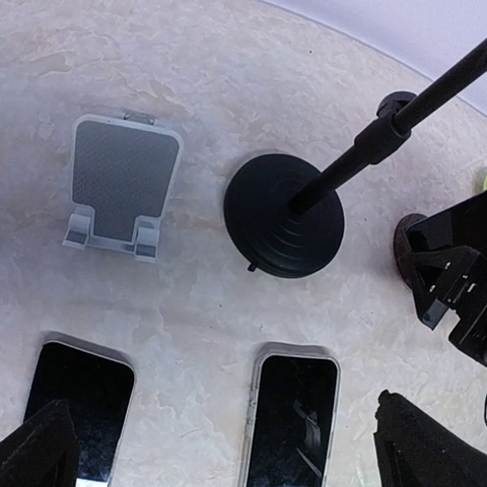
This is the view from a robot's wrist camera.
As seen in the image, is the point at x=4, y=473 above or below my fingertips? The point at x=4, y=473 appears below the fingertips in the image.
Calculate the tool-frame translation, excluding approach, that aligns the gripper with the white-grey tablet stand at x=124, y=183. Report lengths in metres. You'd move 0.060 m to the left and 0.028 m up.
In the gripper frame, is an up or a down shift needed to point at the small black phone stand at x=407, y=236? It's down in the gripper's frame.
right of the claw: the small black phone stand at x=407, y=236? Yes.
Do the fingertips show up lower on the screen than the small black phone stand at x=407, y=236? Yes.
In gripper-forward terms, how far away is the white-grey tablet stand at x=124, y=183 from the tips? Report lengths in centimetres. Around 14.4 cm to go.
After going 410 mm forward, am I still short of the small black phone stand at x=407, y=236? No.
